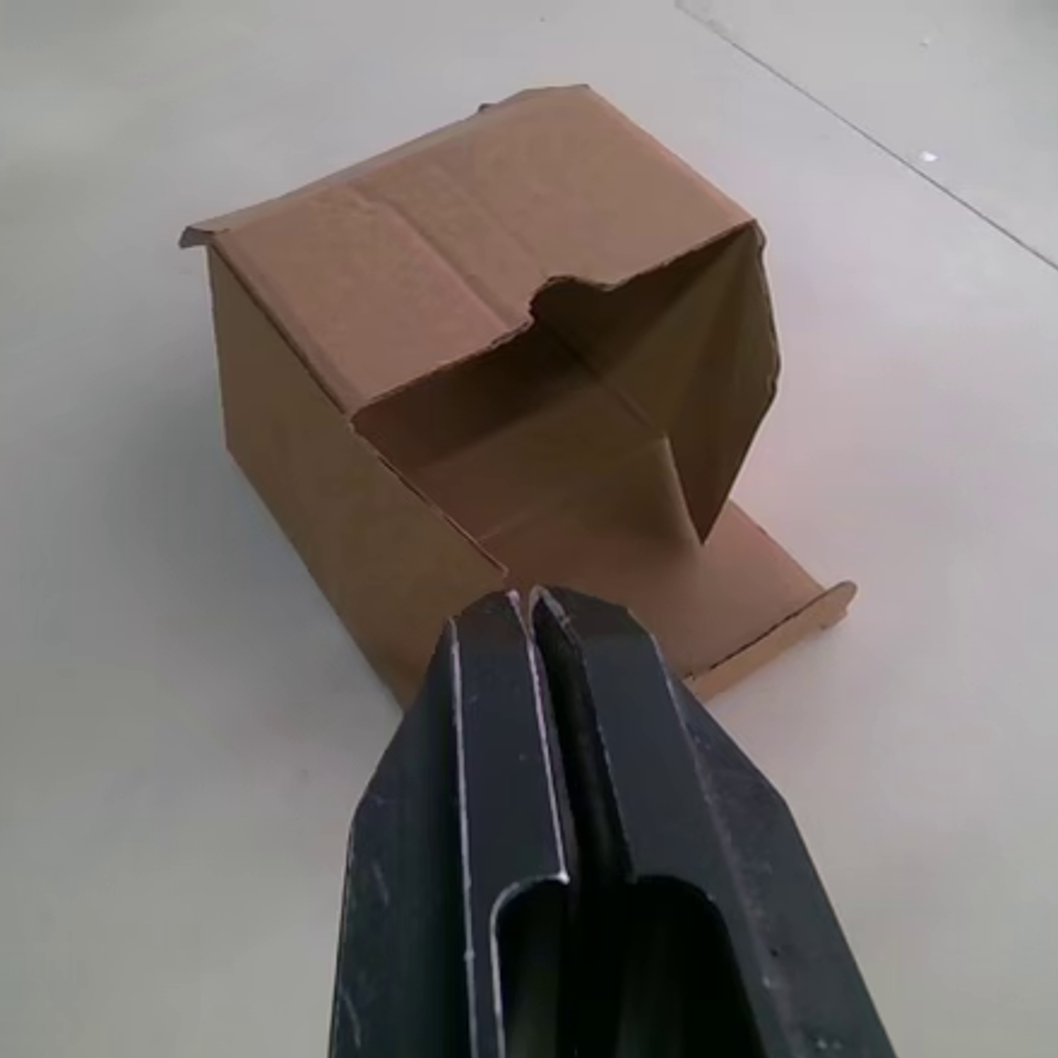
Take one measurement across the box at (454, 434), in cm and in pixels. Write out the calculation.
Real span ≈ 13.1 cm
Opposite edges: (256, 486), (775, 352)
Span in pixels = √((775 - 256)² + (486 - 352)²) = 536 px
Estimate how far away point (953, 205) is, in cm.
33.7
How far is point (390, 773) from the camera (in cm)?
6.8
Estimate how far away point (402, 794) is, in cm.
6.6
